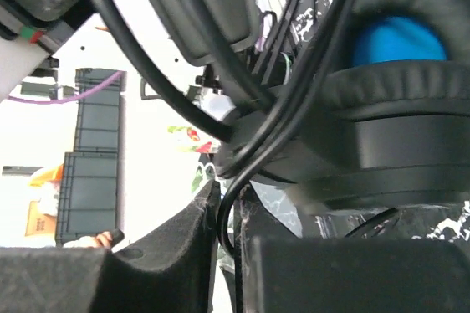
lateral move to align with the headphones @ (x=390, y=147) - 5.6 cm right
